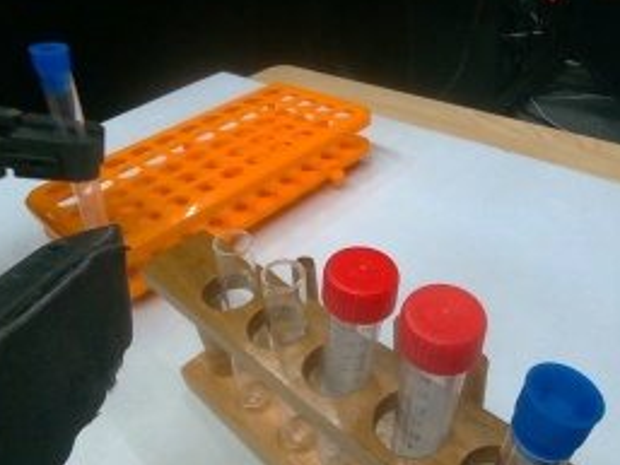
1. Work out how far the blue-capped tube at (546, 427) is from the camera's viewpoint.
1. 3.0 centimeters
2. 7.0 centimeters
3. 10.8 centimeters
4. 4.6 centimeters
3. 10.8 centimeters
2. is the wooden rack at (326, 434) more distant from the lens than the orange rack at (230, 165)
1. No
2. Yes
1. No
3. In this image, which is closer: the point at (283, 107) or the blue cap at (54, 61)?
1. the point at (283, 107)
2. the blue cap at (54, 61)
2. the blue cap at (54, 61)
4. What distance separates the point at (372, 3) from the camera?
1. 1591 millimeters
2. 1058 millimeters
1. 1591 millimeters
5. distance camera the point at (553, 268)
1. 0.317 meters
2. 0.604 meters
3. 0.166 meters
1. 0.317 meters
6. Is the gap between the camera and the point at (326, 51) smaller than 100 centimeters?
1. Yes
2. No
2. No
